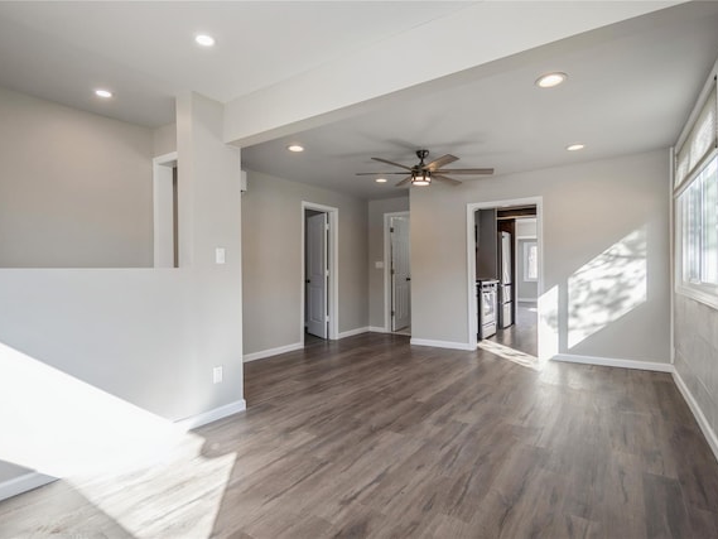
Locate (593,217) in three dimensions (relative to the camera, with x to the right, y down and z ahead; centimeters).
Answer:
(281, -62, 470)

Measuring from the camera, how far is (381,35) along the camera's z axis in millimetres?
2234

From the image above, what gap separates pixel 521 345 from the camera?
590 cm

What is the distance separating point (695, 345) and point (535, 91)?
2331 mm

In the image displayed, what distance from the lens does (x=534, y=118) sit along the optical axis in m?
3.30

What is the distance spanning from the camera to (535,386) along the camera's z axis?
3.86m

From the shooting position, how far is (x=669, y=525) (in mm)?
1813

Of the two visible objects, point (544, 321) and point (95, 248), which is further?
point (544, 321)

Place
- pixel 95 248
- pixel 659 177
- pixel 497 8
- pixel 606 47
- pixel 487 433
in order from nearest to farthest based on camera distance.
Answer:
pixel 497 8, pixel 606 47, pixel 487 433, pixel 95 248, pixel 659 177

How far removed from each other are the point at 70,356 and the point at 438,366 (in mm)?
3621

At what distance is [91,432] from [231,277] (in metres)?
1.37

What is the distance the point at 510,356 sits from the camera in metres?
5.16

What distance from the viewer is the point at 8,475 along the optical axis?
1.99m

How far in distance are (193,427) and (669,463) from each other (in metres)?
3.13

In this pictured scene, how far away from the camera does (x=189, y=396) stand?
286cm

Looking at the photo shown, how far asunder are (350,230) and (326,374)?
10.2ft

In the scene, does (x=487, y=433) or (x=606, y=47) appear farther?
(x=487, y=433)

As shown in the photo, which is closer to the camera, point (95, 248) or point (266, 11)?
point (266, 11)

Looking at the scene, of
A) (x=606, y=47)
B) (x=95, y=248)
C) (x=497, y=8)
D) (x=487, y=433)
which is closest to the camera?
(x=497, y=8)

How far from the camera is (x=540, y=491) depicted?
2068 mm

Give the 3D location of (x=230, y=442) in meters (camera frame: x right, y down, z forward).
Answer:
(-0.88, 1.18, 2.62)

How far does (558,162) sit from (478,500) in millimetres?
4082

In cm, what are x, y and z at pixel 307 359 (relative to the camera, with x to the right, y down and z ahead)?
(-68, 118, 506)
